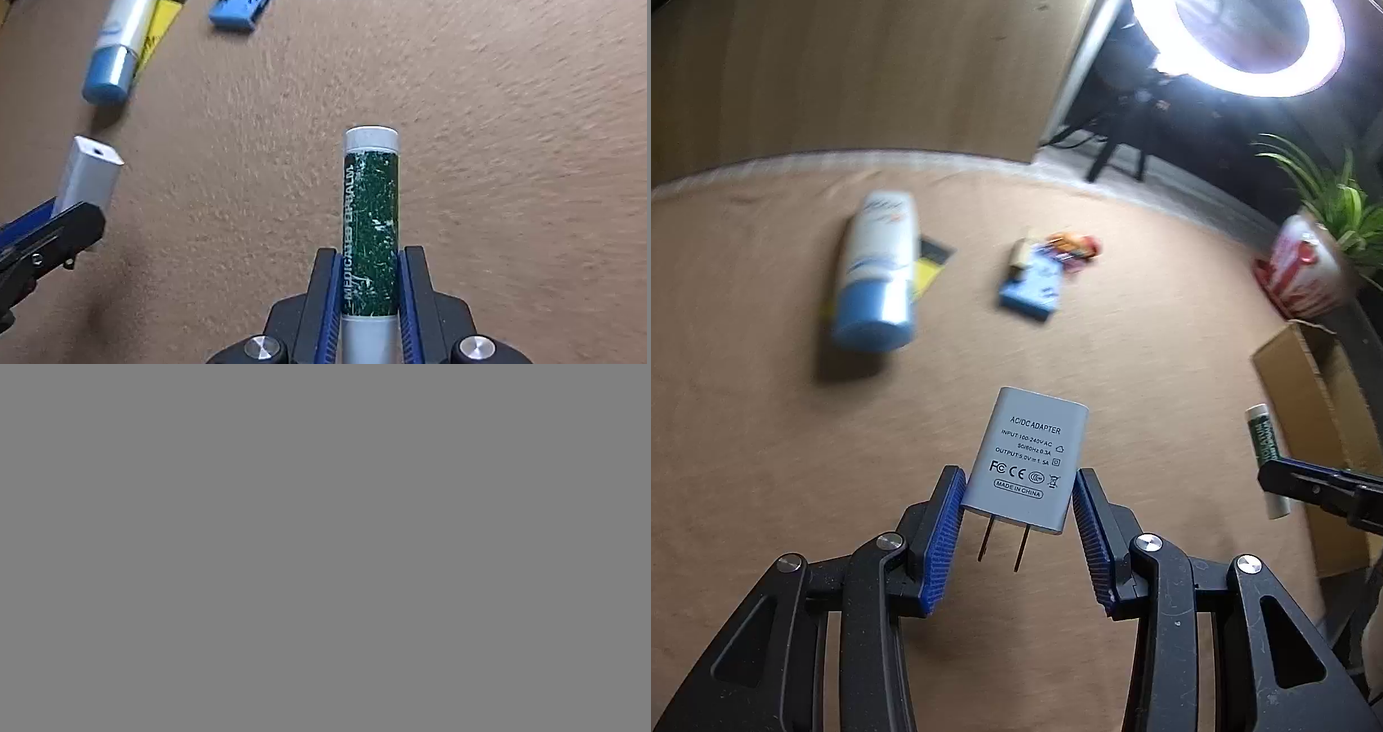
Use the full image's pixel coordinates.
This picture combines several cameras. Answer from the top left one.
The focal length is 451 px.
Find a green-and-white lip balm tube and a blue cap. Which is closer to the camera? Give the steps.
Green-and-white lip balm tube: pixel (370, 230), depth ~ 11.3 cm
Blue cap: pixel (109, 75), depth ~ 26.1 cm
Depths: 11.3 < 26.1
Closer: green-and-white lip balm tube
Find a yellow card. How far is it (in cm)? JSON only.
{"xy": [163, 22], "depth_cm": 29.6}
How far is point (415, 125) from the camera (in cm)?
19.2
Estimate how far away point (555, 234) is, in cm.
15.5
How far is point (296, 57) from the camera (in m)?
0.23
